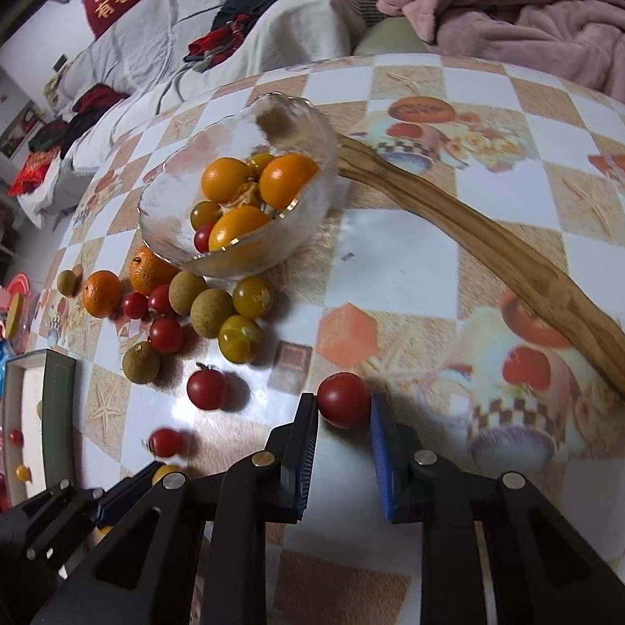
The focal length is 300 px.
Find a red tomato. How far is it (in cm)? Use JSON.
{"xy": [342, 393], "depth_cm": 11.4}
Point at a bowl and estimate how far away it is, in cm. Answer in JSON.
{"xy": [278, 124], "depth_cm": 16.9}
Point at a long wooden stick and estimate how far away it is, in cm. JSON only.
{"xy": [553, 296], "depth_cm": 11.6}
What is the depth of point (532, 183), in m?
0.144
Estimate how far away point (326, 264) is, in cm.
15.7
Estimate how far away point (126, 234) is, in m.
0.220
